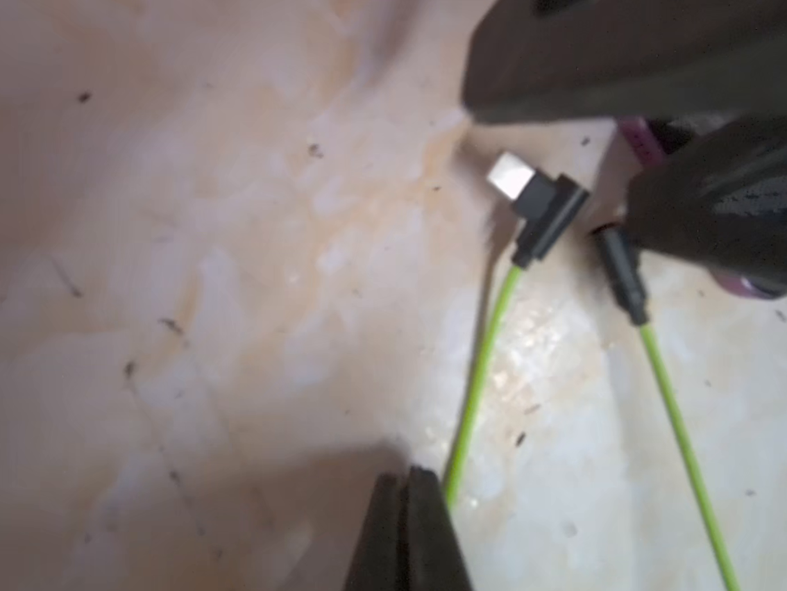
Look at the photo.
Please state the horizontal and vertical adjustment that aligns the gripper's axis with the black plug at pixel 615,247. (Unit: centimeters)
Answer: Right: 4.8 cm, up: 3.7 cm
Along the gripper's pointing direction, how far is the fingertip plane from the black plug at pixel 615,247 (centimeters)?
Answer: Approximately 3.2 cm
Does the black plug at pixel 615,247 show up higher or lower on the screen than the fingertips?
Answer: Higher
